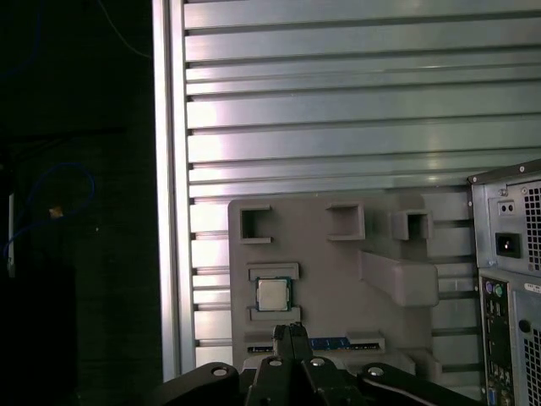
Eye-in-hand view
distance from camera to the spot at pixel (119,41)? 1.27 m.
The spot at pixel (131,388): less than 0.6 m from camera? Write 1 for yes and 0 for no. 0
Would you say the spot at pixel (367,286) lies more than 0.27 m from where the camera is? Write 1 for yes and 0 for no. 1
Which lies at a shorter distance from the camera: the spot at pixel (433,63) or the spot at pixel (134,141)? The spot at pixel (433,63).
